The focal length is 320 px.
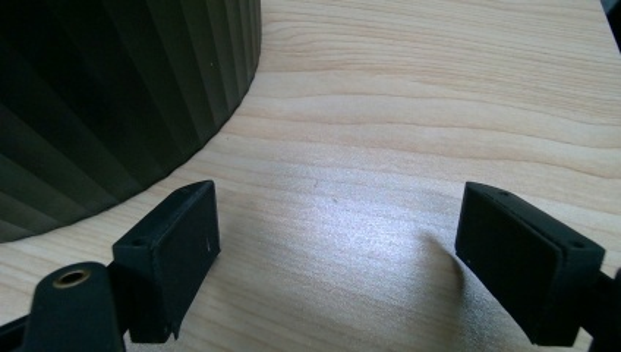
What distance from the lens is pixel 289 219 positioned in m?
0.11

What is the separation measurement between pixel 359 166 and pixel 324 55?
0.209 ft

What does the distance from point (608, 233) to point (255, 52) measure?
5.87 inches

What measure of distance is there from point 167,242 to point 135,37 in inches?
1.86

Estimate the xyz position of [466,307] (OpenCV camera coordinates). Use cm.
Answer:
(4.8, 4.0, 9.7)

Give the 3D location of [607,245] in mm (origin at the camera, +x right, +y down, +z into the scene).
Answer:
(101, 24, 108)

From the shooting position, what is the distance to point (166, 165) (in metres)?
0.11

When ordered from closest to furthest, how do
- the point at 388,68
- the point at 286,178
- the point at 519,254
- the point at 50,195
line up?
1. the point at 519,254
2. the point at 50,195
3. the point at 286,178
4. the point at 388,68

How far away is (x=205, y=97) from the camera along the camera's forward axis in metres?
0.11

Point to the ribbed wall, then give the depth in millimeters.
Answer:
(110, 96), 76 millimeters

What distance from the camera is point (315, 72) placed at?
14.6 cm

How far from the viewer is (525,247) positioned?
0.07 meters

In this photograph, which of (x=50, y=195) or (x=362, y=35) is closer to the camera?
(x=50, y=195)

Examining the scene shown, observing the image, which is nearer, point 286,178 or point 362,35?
point 286,178

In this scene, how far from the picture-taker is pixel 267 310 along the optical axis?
95mm

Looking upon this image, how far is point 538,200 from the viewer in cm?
11.6

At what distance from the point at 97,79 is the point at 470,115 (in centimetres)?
13.3

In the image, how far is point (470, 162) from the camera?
0.12 meters
